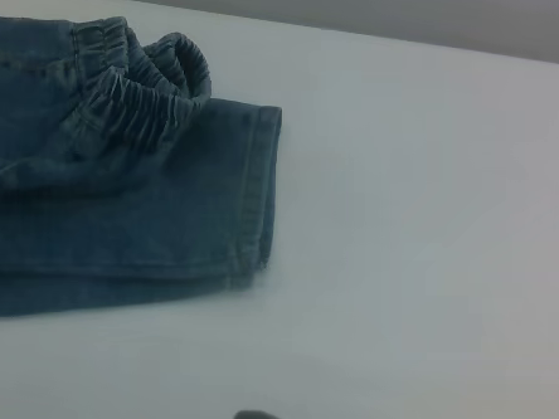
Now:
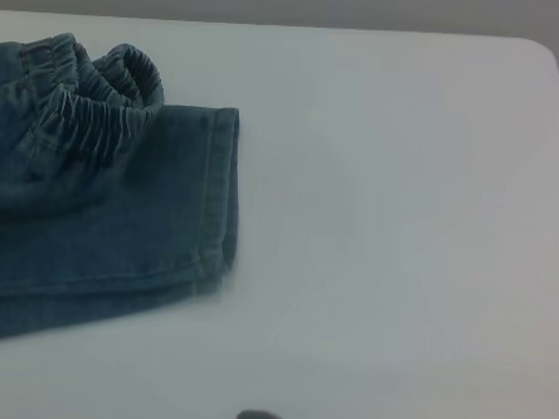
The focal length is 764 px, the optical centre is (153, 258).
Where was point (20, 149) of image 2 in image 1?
[66, 127]
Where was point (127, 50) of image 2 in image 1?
[179, 39]
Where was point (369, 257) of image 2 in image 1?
[402, 267]
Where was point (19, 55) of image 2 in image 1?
[70, 34]
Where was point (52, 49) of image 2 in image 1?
[103, 31]
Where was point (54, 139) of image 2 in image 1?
[100, 120]
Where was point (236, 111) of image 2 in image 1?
[279, 110]
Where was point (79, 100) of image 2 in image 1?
[130, 84]
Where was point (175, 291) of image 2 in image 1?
[208, 283]
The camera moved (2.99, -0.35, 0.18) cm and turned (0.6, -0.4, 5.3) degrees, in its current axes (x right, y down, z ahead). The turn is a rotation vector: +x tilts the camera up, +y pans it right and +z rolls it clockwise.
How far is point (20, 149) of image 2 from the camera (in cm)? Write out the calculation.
Match in image 1: (66, 127)
Lens distortion: small
With the camera's turn undone = (66, 127) rotated by (-0.6, 0.4, -5.3) degrees = (60, 144)
Parallax in x = 60 - 20 = 40 px
Pixels from centre = 60 - 153 = -93 px
Depth = (focal length × move right - pixels from centre × move ahead) / parallax = (764 × 2.99 - (-93) × 0.18) / 40 = (2284.36 - (-16.74)) / 40 = 2301.1 / 40 = 57.5 cm
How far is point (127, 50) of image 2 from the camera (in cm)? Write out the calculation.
Match in image 1: (179, 39)
Lens distortion: small
With the camera's turn undone = (179, 39) rotated by (-0.6, 0.4, -5.3) degrees = (164, 46)
Parallax in x = 164 - 127 = 37 px
Pixels from centre = 164 - 153 = 11 px
Depth = (focal length × move right - pixels from centre × move ahead) / parallax = (764 × 2.99 - 11 × 0.18) / 37 = (2284.36 - 1.98) / 37 = 2282.38 / 37 = 61.7 cm
